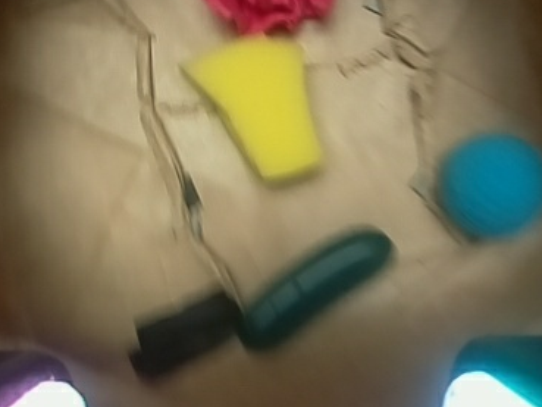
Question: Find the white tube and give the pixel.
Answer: White tube not visible.

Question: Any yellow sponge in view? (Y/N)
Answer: Y.

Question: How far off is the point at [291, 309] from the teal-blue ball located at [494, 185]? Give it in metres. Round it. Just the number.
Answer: 0.09

